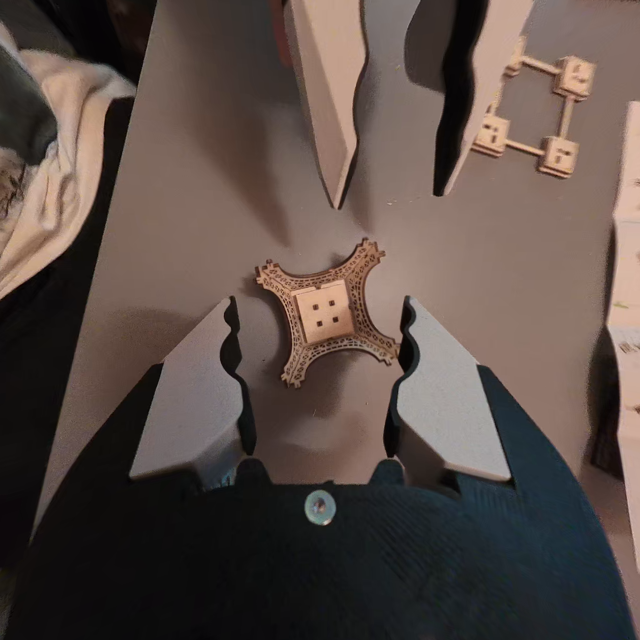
Can you see whether the desk at [484, 277] or point [133, 286] is farther from the camera? -> The desk at [484, 277] is the farther one.
Of point [363, 525] and point [6, 21], which lies nearer to the camera? -> The closer one is point [363, 525].
Determine whether point [16, 163] or point [249, 447] is closer to the camera. -> Point [249, 447], it seems.
